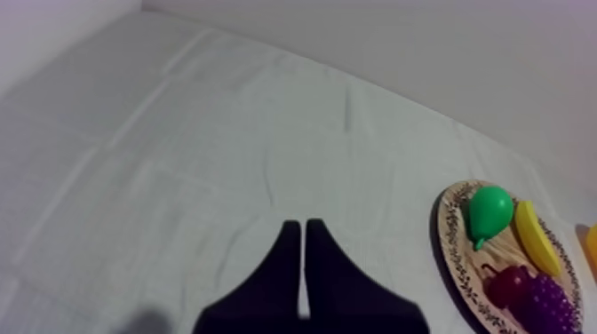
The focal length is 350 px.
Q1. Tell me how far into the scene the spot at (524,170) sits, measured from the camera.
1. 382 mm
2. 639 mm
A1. 2.

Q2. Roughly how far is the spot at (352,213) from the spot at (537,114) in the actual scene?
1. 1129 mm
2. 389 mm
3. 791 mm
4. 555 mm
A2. 4.

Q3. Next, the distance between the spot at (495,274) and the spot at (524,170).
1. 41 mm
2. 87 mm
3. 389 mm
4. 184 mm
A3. 3.

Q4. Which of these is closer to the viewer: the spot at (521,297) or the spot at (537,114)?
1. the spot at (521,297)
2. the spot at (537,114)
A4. 1.

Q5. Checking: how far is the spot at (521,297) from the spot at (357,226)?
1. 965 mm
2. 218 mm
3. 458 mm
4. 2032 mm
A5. 2.

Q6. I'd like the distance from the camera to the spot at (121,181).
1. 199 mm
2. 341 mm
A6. 2.

